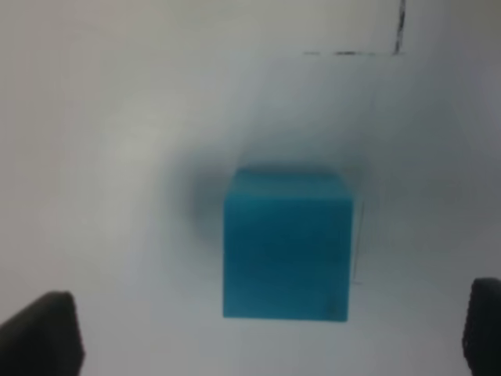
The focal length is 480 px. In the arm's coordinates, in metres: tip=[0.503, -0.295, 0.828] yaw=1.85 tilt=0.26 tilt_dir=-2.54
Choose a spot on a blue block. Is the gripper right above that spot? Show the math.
Blue block: pixel (287, 219)
Going straight down, the gripper lands at: (264, 267)
Offset right in the picture ≈ 0.007 m
Offset up in the picture ≈ 0.016 m
Picture right, in the arm's axes = (cos(yaw), sin(yaw)) = (cos(1.85), sin(1.85)) = (-0.276, 0.961)
Picture up, in the arm's axes = (-sin(yaw), cos(yaw)) = (-0.961, -0.276)
Move = offset right × picture right + offset up × picture up = 0.007 × (-0.276, 0.961) + 0.016 × (-0.961, -0.276) = (-0.017, 0.002) m
Goal = tip + move = (0.503, -0.295) + (-0.017, 0.002) = (0.486, -0.293) m
Length of the move = √((-0.017)² + 0.002²) = 0.017 m
Lined up (within 0.02 m)? 0.017 < 0.02, so yes
